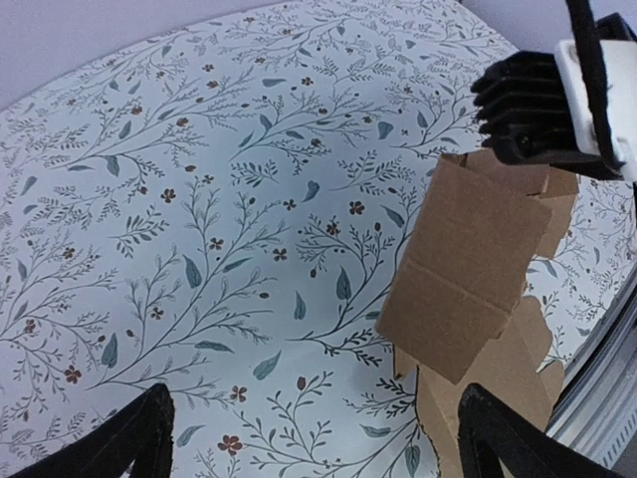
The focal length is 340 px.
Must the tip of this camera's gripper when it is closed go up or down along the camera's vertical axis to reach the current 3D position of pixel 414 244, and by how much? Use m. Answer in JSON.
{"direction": "up", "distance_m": 0.048}

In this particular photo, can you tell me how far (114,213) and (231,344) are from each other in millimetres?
187

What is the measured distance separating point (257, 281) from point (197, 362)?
3.63 inches

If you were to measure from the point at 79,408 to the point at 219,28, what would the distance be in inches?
21.81

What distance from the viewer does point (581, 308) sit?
1.062 ft

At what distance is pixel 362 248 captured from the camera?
0.329 m

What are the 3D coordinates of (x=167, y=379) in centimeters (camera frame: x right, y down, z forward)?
(-12.9, 12.7, 25.8)

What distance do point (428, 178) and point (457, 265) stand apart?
0.267m

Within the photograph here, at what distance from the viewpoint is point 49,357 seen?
0.247 meters

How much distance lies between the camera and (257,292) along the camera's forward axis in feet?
0.987

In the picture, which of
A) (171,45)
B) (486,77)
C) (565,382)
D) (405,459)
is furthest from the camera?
(171,45)

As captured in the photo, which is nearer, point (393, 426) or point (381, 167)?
point (393, 426)

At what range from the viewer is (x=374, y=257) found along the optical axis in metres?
0.327

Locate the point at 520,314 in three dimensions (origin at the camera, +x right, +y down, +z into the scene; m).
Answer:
(0.219, 0.086, 0.312)

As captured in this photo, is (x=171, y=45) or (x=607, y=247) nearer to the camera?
(x=607, y=247)

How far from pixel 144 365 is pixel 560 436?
0.431m

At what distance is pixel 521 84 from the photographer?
8.0 cm

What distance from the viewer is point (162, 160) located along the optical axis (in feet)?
1.153

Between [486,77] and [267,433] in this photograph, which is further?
[267,433]

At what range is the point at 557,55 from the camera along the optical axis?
7.5 cm

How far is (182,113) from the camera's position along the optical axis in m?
0.384

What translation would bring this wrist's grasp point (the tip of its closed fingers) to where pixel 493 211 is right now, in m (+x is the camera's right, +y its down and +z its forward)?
(0.067, -0.061, 0.023)

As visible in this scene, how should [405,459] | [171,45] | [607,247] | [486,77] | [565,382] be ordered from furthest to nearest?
[171,45] > [607,247] > [565,382] > [405,459] > [486,77]

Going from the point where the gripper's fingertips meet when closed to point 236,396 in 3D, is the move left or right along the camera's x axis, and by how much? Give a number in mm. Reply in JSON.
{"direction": "left", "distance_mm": 67}

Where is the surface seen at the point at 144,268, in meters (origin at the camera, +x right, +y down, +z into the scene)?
(-0.165, 0.033, 0.298)

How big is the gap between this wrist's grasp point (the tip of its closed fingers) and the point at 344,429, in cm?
20.1

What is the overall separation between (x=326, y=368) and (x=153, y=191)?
251mm
